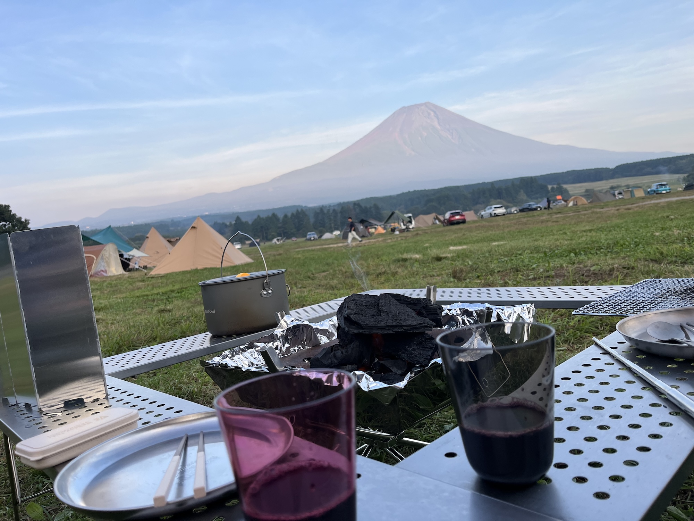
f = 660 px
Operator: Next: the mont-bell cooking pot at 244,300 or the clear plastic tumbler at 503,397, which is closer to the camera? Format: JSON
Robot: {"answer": "clear plastic tumbler"}
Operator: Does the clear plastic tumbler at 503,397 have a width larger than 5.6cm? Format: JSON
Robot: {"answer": true}
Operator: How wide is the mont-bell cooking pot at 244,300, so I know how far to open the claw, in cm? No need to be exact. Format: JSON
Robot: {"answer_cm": 17}
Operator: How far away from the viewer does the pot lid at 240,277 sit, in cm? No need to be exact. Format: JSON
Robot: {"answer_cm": 121}
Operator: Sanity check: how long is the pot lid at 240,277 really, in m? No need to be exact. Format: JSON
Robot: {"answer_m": 0.16}
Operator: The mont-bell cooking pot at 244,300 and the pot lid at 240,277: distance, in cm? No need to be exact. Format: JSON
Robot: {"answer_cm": 4}
